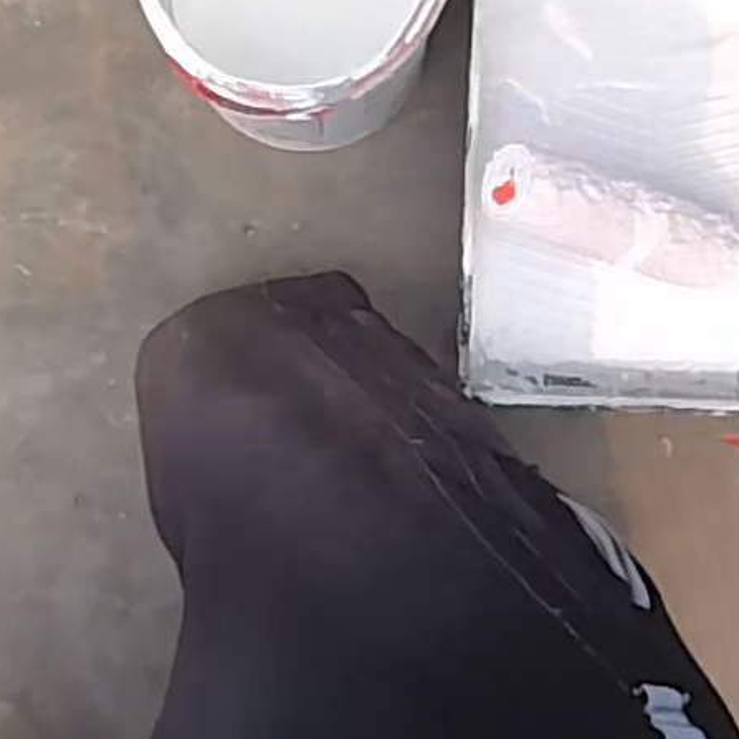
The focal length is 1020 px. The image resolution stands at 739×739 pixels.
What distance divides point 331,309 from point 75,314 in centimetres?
20.5

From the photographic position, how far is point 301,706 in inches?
19.57

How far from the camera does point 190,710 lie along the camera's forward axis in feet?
1.71

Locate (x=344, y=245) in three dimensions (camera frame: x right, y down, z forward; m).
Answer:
(-0.018, -0.090, 0.733)

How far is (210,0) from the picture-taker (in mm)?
692

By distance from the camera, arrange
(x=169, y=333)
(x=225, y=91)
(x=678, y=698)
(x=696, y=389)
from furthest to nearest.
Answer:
(x=696, y=389), (x=169, y=333), (x=225, y=91), (x=678, y=698)

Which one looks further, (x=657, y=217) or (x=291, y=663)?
(x=657, y=217)

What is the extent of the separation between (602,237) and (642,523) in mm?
251

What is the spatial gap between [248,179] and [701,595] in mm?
452

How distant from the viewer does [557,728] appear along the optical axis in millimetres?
481

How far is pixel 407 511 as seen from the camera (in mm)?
513

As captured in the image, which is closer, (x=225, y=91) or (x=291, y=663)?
(x=291, y=663)

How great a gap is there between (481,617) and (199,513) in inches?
6.58

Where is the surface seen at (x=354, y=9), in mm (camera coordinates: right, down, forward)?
(-11, -256, 703)

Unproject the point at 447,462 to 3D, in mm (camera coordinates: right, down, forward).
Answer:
(41, 49, 546)

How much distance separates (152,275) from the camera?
28.62 inches

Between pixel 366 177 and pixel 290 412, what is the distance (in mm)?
237

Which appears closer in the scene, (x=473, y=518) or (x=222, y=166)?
(x=473, y=518)

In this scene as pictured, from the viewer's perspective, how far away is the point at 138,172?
721mm

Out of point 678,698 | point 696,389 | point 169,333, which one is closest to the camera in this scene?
point 678,698

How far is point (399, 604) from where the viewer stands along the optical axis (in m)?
0.50

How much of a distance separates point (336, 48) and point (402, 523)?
1.224 ft

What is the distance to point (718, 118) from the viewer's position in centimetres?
69.4
